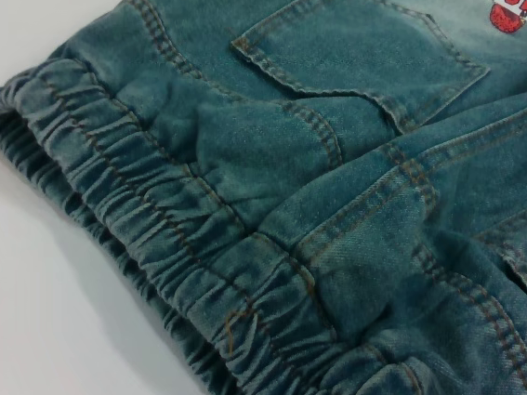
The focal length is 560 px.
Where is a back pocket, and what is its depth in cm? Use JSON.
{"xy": [342, 40], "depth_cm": 33.5}
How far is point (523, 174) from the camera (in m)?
0.285
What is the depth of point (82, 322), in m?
0.206
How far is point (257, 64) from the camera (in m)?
0.304
